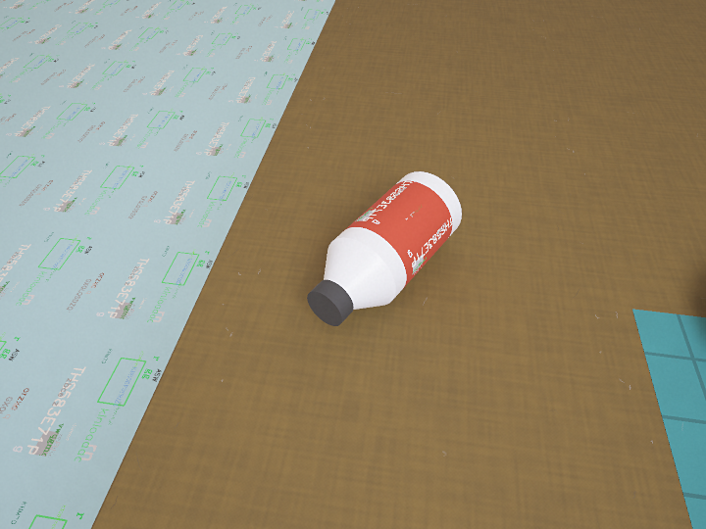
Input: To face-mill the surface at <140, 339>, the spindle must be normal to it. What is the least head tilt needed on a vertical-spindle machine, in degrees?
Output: 0°.
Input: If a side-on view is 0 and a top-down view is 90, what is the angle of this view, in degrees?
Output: 47°.
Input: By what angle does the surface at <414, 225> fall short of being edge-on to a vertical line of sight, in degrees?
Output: 56°.
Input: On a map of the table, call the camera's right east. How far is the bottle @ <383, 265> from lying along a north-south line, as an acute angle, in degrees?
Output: 36°.
